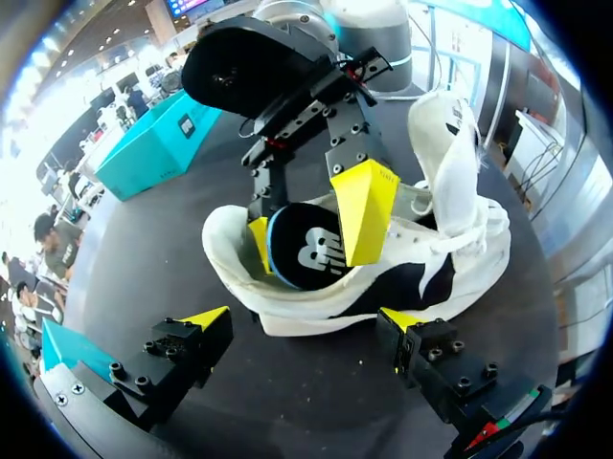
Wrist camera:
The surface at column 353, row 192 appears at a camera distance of 81 mm.
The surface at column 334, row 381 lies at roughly 153 mm from the camera.
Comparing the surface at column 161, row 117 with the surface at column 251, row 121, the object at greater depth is the surface at column 251, row 121.
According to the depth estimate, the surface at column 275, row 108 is 113 mm from the camera.
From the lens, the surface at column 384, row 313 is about 93 mm away.
